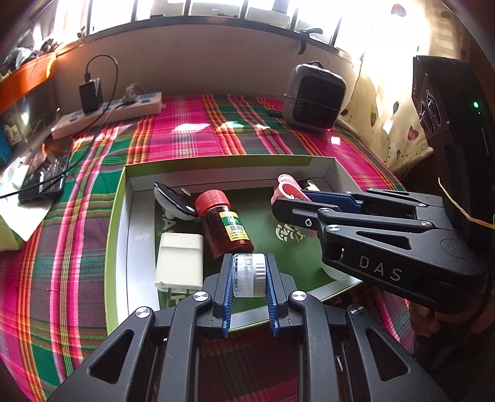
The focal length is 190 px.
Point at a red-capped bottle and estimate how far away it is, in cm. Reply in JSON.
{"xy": [225, 235], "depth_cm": 12.7}
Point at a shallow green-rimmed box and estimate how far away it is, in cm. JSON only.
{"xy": [135, 229], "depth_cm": 14.7}
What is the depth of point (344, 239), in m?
0.07
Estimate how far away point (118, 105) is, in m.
0.25
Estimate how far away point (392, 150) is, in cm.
43.6
